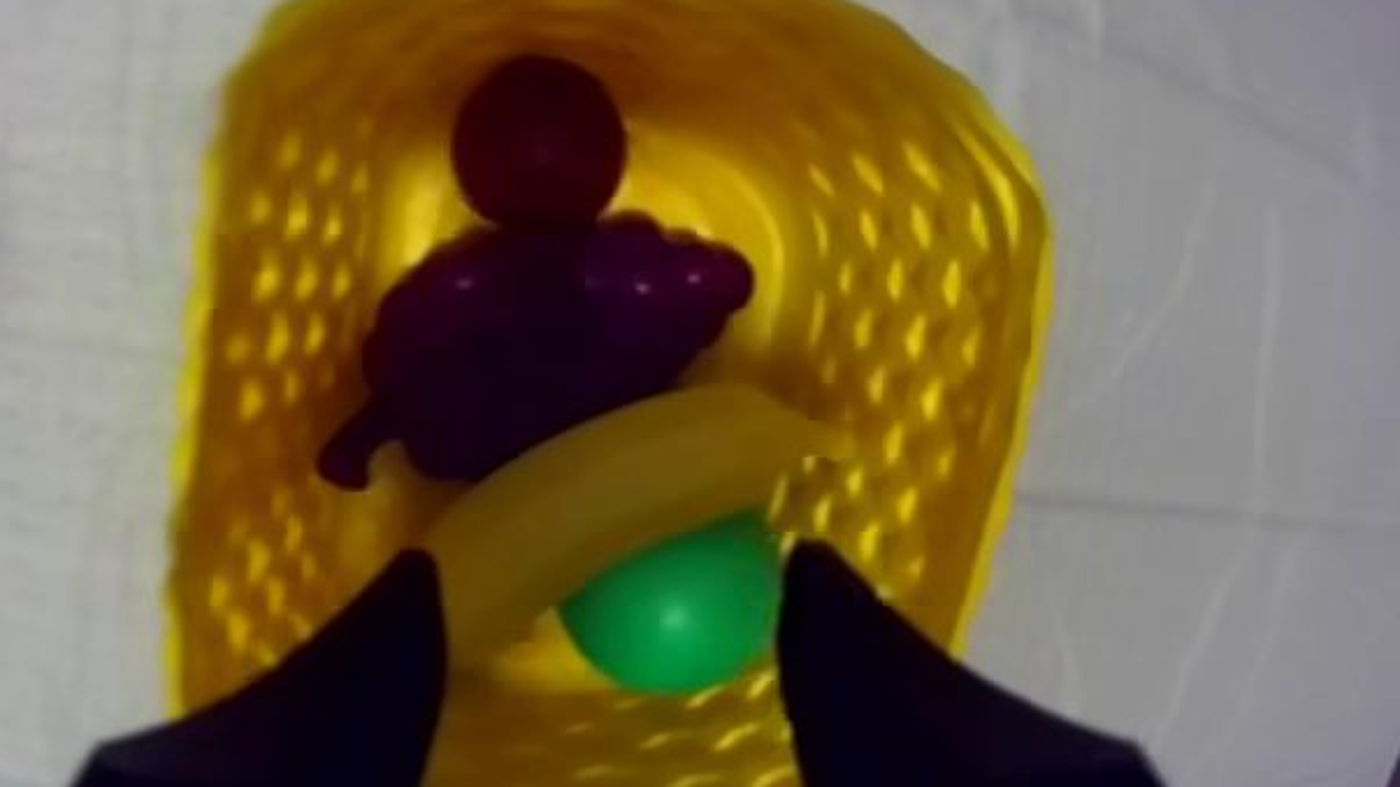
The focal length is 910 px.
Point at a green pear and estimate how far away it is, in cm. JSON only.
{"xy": [679, 614], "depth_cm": 23.4}
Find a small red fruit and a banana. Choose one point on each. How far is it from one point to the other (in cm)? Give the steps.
Small red fruit: at (537, 142), depth ≈ 21.6 cm
Banana: at (632, 484), depth ≈ 20.8 cm
Offset in the image plane ≈ 8.6 cm
Depth offset = 21.6 - 20.8 = 0.8 cm
Distance = √(offset in the image plane² + depth offset²) = √(8.6² + 0.8²) = 8.6 cm
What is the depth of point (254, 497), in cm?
18.5
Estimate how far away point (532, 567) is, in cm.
20.5
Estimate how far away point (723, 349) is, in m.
0.273
